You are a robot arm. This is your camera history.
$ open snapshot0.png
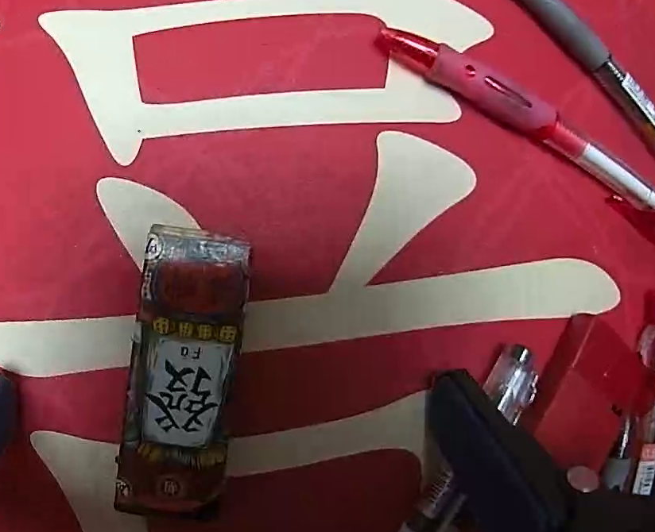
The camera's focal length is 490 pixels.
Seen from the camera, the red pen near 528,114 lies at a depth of 12.4 cm.
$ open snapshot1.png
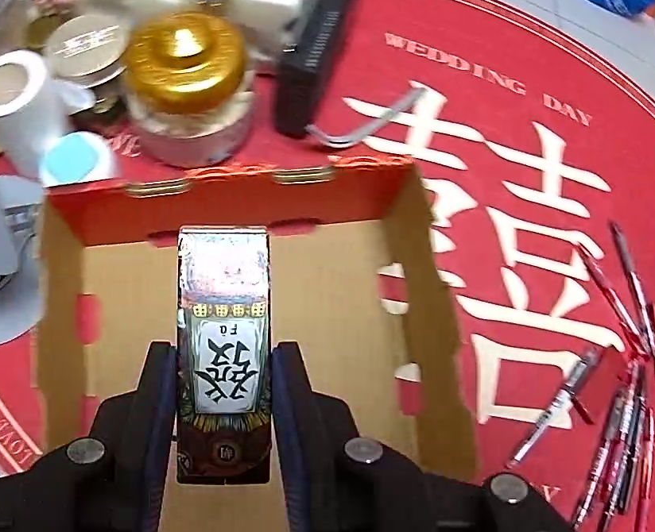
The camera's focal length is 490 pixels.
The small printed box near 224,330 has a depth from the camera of 11.8 cm.
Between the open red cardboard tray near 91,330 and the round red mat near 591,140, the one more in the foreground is the open red cardboard tray.
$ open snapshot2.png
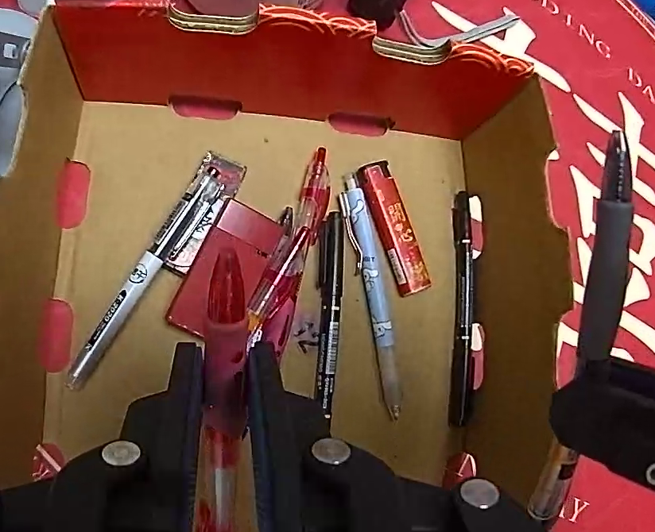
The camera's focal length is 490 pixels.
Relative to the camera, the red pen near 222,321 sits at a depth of 11.1 cm.
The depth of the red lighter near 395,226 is 26.9 cm.
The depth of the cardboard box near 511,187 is 25.5 cm.
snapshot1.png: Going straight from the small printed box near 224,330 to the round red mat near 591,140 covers 49.9 cm.
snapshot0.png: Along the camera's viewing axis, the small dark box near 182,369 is 9.9 cm out.
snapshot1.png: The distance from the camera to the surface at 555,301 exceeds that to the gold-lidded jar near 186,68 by 10.2 cm.
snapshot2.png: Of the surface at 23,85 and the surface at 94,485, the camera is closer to the surface at 94,485.
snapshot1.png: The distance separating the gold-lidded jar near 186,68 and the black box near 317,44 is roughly 9.9 cm.
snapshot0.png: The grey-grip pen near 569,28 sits 13.3 cm from the camera.
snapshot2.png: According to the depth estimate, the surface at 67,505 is 6.1 cm from the camera.
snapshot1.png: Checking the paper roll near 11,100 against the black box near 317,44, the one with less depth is the paper roll.
